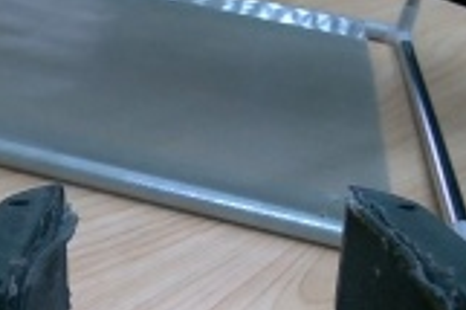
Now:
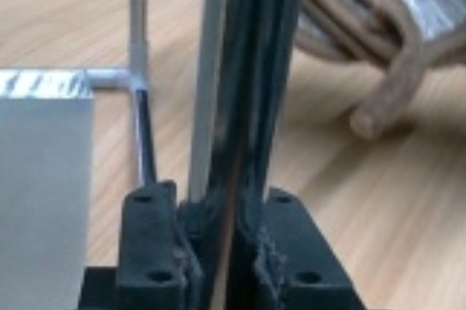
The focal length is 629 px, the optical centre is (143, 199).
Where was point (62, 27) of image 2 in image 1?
out of view
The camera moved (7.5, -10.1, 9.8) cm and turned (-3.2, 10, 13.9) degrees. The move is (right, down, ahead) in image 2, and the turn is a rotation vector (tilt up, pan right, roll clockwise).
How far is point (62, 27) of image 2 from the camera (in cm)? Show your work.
Match in image 1: out of view, so can't triangulate
Estimated depth ≈ 42.1 cm
